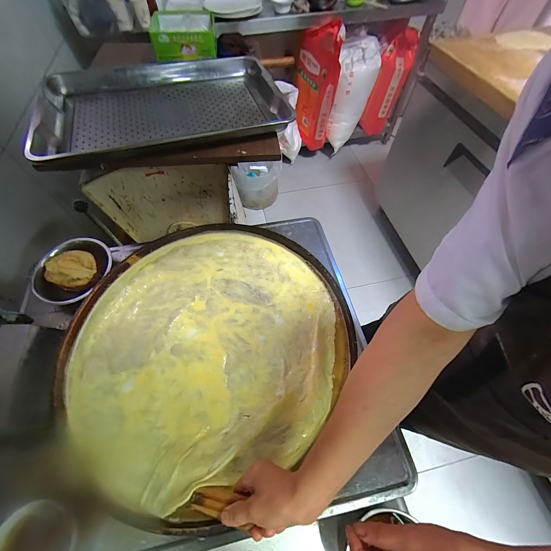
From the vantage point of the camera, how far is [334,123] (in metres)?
1.85

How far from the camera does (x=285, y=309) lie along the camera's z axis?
515 mm

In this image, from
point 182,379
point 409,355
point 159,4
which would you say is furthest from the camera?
point 159,4

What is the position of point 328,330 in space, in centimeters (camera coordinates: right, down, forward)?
(10.3, 10.8, 49.1)

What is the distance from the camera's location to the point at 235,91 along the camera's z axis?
0.77 metres

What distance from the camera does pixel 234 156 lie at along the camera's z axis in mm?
619

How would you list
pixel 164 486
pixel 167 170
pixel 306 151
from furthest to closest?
pixel 306 151
pixel 167 170
pixel 164 486

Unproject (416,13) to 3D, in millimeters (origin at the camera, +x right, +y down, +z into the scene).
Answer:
(821, -1528, 1467)

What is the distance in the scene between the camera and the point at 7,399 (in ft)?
1.44

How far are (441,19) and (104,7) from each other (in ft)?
6.58

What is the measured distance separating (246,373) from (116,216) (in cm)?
64.7

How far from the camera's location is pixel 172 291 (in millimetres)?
545

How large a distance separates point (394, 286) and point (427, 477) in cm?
86.2

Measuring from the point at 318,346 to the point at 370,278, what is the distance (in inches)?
43.47

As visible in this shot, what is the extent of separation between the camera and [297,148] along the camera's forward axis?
6.629 ft

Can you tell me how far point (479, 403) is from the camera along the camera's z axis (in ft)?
1.26

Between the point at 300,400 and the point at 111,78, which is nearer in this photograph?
the point at 300,400

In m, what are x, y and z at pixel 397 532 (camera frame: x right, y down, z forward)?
(0.123, 0.258, 0.252)

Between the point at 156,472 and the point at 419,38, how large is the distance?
2500 millimetres

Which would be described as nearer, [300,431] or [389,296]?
[300,431]

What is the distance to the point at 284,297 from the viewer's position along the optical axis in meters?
0.53

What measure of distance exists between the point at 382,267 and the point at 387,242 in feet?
0.90

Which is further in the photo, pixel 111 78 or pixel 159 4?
pixel 159 4
